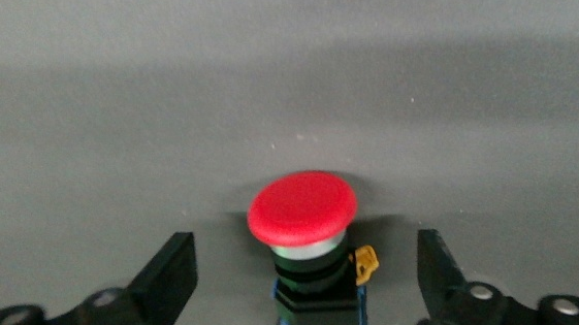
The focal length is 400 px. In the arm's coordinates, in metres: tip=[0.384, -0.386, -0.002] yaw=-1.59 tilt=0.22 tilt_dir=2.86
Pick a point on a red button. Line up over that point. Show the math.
Red button: pixel (303, 208)
Spot straight below the gripper: (308, 258)
Offset right in the image ≈ 0.001 m
Offset up in the image ≈ 0.032 m
Image right, in the arm's axes = (cos(yaw), sin(yaw)) = (cos(-1.59), sin(-1.59)) = (-0.019, -1.000)
Image up, in the arm's axes = (-sin(yaw), cos(yaw)) = (1.000, -0.019)
Move = offset right × image right + offset up × image up = 0.001 × (-0.019, -1.000) + 0.032 × (1.000, -0.019) = (0.032, -0.002) m
New position = tip + move = (0.384, -0.386) + (0.032, -0.002) = (0.416, -0.388) m
Length of the move = √(0.032² + (-0.002)²) = 0.032 m
Lined up already (within 0.02 m)? 0.032 ≥ 0.02, so no
